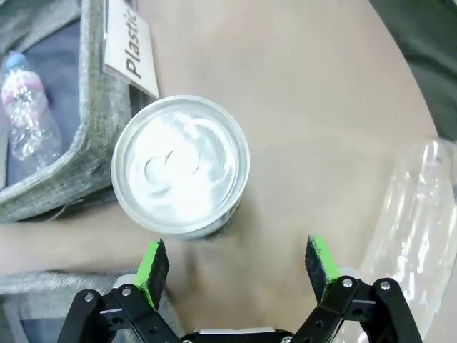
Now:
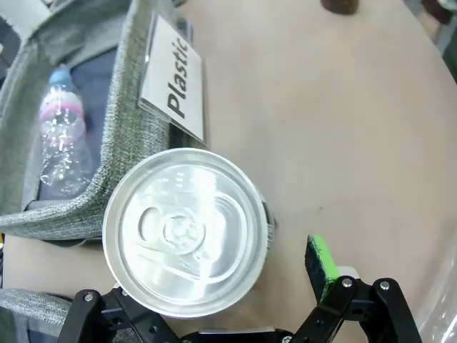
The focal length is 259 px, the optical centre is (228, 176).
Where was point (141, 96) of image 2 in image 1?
[105, 62]
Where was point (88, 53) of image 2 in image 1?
[37, 36]
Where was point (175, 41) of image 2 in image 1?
[126, 13]
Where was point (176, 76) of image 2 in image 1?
[130, 43]
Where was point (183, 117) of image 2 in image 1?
[140, 78]
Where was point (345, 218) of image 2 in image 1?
[295, 150]
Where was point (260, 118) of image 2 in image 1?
[209, 73]
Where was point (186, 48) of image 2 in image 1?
[135, 18]
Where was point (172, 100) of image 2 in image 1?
[129, 64]
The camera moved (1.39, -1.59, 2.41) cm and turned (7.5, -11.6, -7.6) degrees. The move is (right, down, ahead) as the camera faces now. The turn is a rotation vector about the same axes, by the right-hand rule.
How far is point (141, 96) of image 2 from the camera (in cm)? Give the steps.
In image 1: (105, 62)
Lens distortion: too large to triangulate
Estimated depth ≈ 16.6 cm
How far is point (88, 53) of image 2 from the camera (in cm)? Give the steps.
In image 1: (37, 36)
Lens distortion: too large to triangulate
Estimated depth ≈ 31.5 cm
